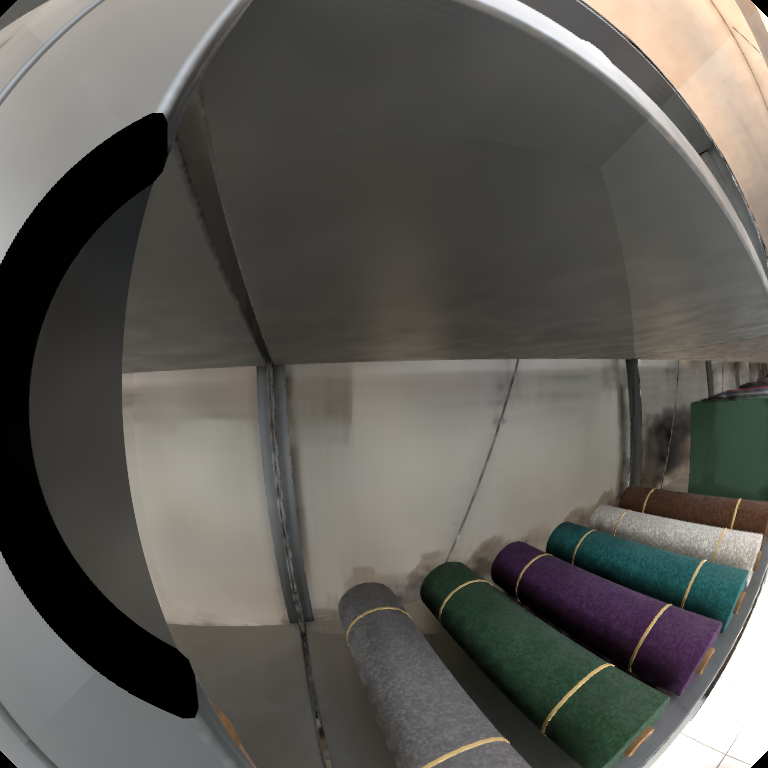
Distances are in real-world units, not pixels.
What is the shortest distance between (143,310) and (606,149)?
25.6 centimetres

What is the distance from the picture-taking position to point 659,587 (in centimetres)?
28.7

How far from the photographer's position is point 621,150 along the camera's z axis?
0.061 m

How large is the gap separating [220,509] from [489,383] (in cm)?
58.3

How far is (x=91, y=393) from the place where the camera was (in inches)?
1.08

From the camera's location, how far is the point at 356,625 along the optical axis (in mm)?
348

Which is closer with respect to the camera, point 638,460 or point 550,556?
point 550,556

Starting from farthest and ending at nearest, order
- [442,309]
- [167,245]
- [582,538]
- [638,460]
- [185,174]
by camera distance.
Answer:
[638,460], [582,538], [442,309], [167,245], [185,174]

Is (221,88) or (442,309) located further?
(442,309)

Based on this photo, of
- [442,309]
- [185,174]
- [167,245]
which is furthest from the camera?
[442,309]

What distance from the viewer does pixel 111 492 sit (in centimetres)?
2.9

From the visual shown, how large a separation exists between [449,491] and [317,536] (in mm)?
272

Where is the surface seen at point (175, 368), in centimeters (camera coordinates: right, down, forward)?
(-31.7, -2.4, 41.5)

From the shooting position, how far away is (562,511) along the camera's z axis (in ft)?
2.288

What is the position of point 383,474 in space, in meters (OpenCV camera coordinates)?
(-0.001, 0.166, 0.573)

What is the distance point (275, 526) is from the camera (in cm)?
46.0

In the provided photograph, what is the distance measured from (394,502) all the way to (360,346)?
332 millimetres

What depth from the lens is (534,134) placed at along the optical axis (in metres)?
0.064

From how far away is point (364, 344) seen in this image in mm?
373

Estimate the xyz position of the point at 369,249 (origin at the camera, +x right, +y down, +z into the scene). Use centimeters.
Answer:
(-0.7, -6.2, 14.0)

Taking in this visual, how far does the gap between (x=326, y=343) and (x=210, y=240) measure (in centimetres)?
23.8

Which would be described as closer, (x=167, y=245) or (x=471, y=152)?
(x=471, y=152)

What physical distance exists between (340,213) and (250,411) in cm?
47.3
